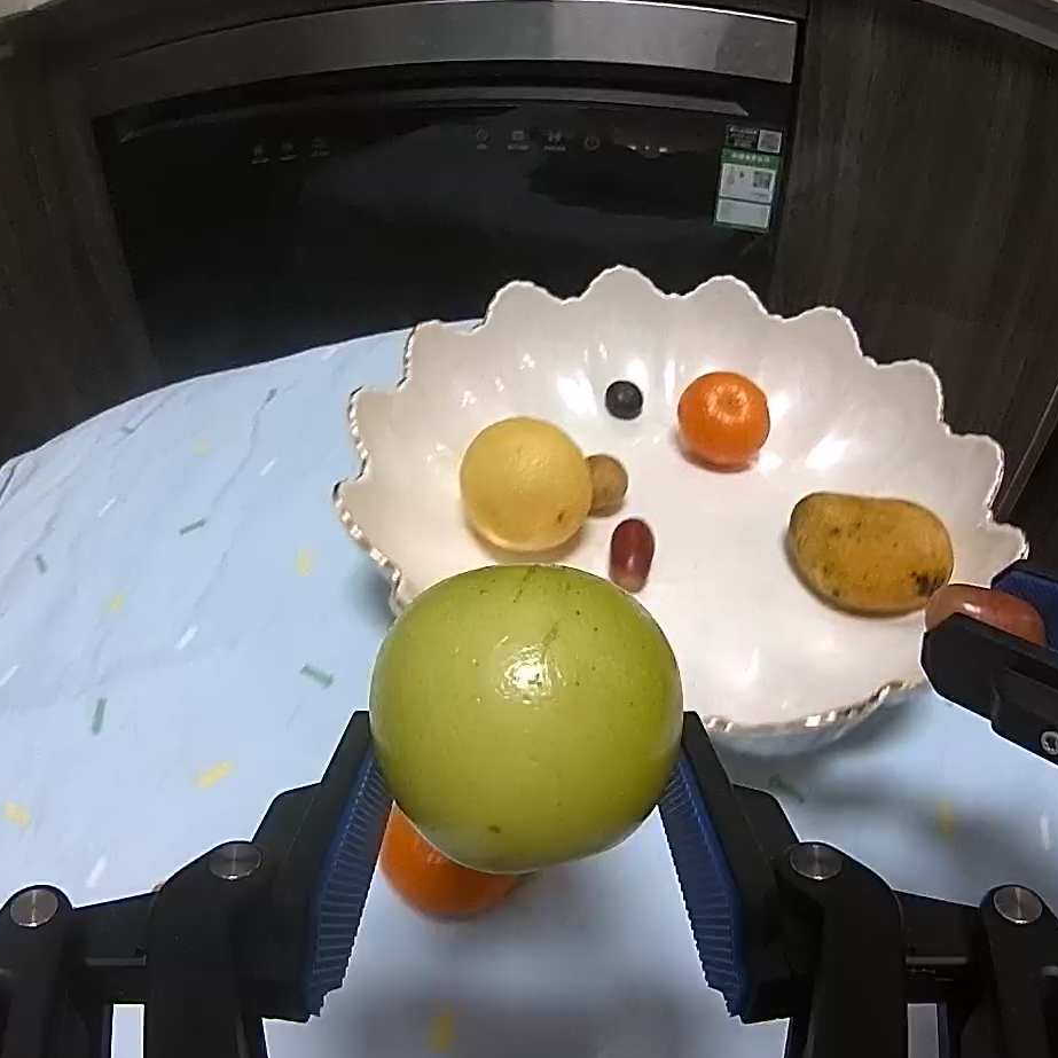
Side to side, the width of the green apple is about 4.4 centimetres.
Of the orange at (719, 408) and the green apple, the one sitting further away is the orange.
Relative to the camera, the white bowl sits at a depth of 26.4 centimetres.
